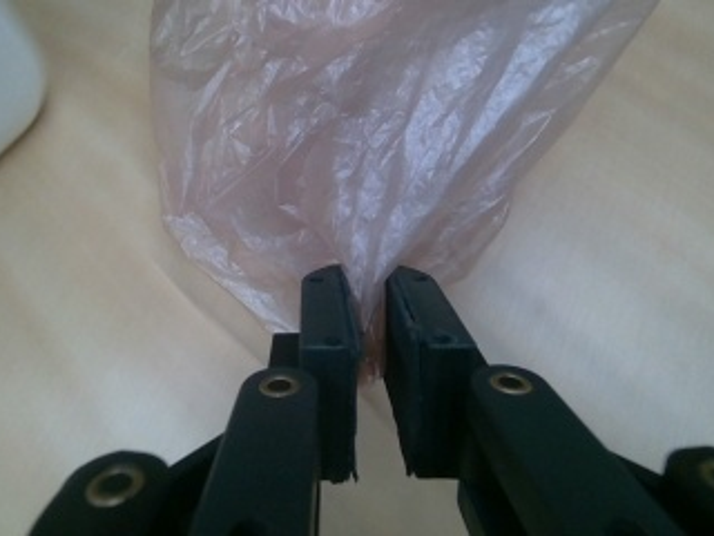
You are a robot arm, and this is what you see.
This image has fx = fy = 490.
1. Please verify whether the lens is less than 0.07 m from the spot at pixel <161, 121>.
no
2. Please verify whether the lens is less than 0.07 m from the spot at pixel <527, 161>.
no
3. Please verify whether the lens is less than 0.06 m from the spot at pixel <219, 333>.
no
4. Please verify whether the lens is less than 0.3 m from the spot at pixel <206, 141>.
yes
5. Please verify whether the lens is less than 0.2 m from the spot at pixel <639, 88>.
yes
